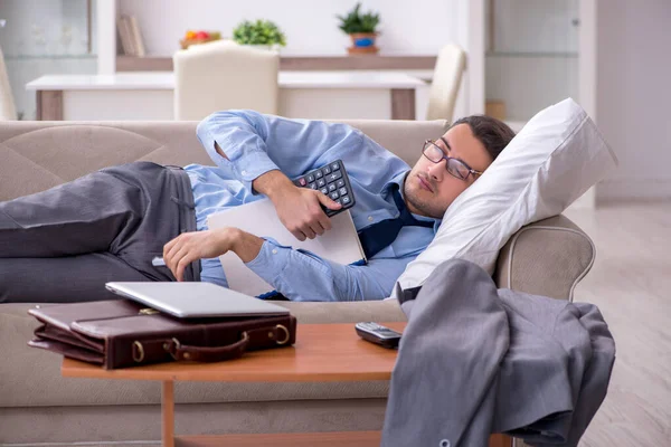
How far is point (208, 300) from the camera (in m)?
2.989
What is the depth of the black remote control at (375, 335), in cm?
305.9
